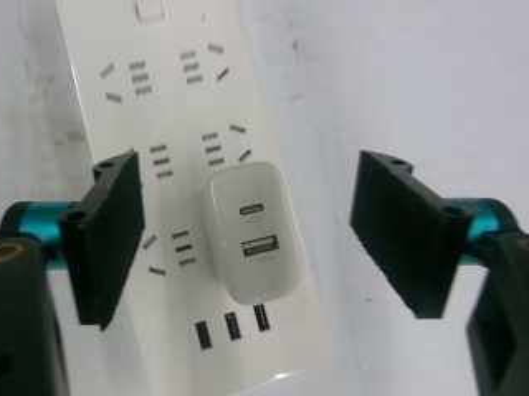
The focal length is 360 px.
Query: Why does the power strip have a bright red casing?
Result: It doesn't; its casing is white.
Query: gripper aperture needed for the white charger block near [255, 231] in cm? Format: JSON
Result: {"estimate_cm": 3.4}
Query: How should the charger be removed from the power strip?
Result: Grip its sides and pull straight out.
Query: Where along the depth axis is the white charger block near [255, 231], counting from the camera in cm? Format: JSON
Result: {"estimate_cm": 15.9}
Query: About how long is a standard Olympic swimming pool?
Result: 50 metres
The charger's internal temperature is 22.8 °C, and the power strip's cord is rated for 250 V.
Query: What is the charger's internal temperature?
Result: The charger's internal temperature is 22.8 °C.
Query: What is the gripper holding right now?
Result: Nothing; its jaws are open.
